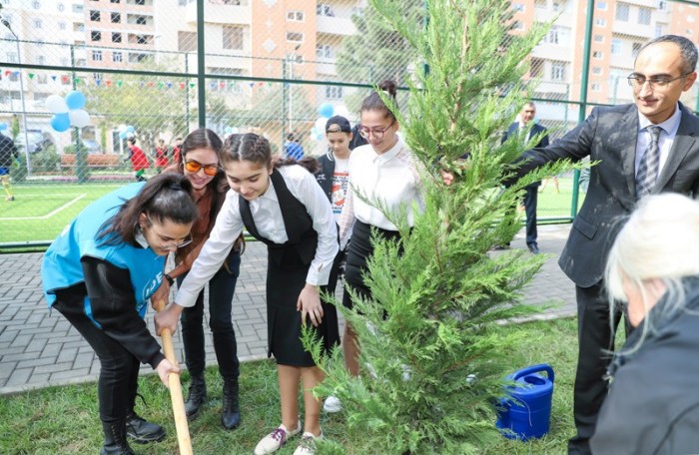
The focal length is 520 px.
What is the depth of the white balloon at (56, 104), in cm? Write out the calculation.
Opposite edges: (44, 105), (66, 105)
Real size ≈ 33.1 cm
Apparent size = 66 − 44 = 22 px
Distance = focal length × real size / apparent size = 520 × 33.1 / 22 = 782.4 cm
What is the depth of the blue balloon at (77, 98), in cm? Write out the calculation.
Opposite edges: (65, 100), (86, 100)
Real size ≈ 32.1 cm
Apparent size = 86 − 65 = 21 px
Distance = focal length × real size / apparent size = 520 × 32.1 / 21 = 794.9 cm
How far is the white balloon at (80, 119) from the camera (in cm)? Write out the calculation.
Opposite edges: (69, 118), (89, 118)
Real size ≈ 31.7 cm
Apparent size = 89 − 69 = 20 px
Distance = focal length × real size / apparent size = 520 × 31.7 / 20 = 824.2 cm
